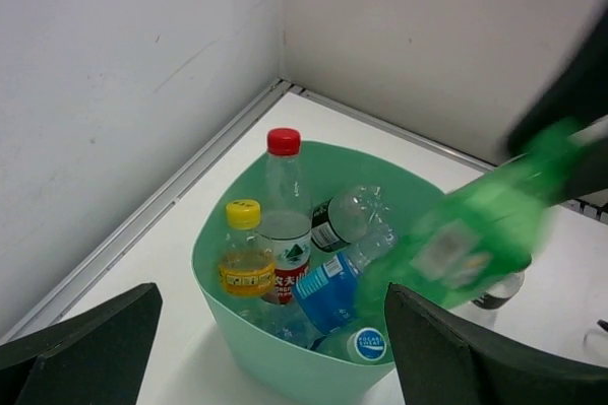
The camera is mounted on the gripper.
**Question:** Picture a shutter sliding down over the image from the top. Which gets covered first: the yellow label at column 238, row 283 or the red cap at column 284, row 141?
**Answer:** The red cap.

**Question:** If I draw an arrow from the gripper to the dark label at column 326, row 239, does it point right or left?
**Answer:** Right.

